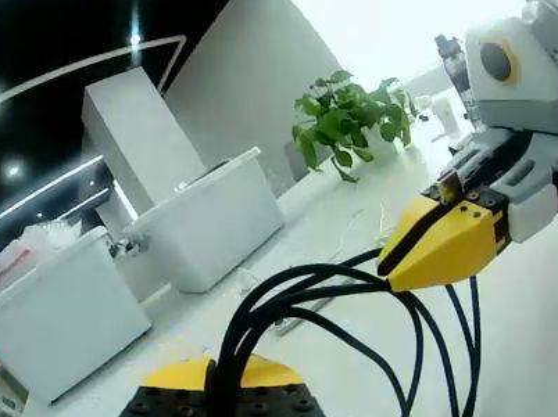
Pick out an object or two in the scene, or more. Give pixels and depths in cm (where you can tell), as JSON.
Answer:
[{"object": "green plant", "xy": [344, 121], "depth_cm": 81.4}, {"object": "black data cable", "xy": [382, 327]}]

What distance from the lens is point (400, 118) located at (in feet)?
2.666

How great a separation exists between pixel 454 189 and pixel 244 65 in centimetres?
329.7

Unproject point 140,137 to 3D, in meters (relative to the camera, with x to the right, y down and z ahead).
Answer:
(-1.370, -0.730, 2.655)

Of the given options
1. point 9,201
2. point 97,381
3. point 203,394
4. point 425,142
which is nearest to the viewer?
point 203,394

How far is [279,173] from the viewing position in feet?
11.474

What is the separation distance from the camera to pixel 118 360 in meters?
0.522

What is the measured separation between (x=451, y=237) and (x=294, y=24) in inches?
112.65

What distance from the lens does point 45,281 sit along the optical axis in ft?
1.463

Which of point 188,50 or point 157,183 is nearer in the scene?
point 157,183

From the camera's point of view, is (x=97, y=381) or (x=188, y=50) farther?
(x=188, y=50)

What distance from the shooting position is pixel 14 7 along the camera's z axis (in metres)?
1.052

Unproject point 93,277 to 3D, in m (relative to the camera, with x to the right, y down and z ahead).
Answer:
(-0.395, 0.153, 0.528)

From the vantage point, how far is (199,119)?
399.2cm

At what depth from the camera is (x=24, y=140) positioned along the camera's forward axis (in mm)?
2642

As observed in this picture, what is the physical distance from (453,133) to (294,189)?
764mm

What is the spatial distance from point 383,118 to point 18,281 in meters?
1.031

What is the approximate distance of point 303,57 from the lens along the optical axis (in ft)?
8.303
